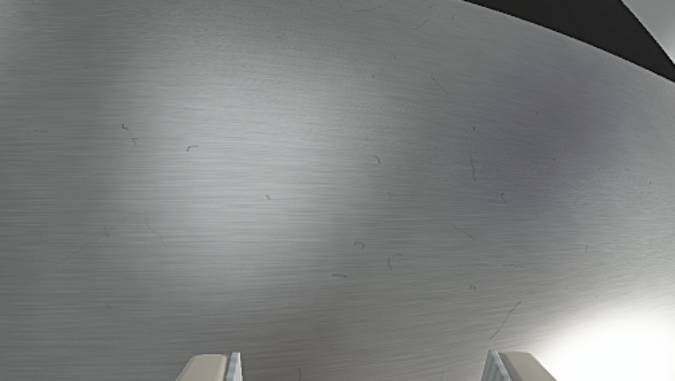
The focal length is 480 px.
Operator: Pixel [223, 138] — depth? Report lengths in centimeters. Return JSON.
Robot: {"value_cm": 16.6}
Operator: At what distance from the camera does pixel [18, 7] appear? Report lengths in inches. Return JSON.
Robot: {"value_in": 6.8}
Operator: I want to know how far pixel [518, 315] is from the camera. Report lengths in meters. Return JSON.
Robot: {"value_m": 0.166}
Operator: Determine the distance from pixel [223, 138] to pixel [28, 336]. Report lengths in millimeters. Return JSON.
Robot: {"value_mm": 93}
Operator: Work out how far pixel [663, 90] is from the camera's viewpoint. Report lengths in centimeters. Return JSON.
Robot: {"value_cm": 39.9}
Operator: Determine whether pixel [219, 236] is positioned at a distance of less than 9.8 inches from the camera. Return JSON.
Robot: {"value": true}
